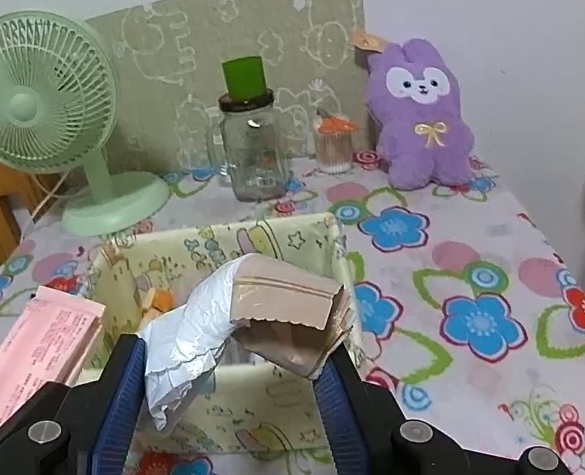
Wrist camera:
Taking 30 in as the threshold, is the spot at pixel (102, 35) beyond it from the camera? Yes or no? No
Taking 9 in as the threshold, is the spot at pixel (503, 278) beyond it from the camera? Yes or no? Yes
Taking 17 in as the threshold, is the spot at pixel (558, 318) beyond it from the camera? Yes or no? No
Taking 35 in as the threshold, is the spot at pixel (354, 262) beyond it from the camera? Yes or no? No
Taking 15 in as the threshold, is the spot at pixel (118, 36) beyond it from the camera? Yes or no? Yes
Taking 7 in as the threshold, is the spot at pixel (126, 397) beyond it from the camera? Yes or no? No
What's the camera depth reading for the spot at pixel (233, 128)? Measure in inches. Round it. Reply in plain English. 21 in.
